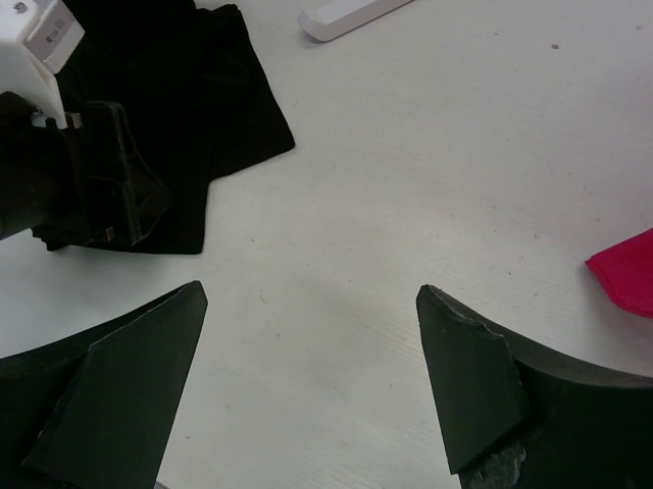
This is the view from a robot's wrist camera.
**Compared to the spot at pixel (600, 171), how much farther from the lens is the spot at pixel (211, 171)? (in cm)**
6.9 cm

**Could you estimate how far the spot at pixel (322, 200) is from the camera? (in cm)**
36.0 cm

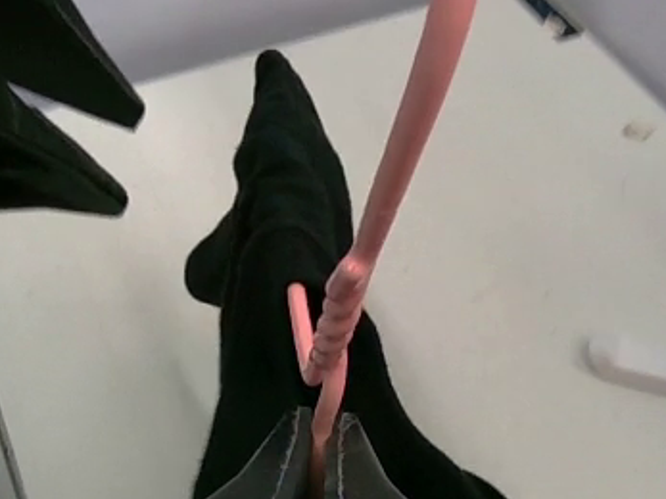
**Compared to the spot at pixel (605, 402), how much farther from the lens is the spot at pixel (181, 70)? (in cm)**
27.0 cm

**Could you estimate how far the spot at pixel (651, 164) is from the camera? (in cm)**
75.4 cm

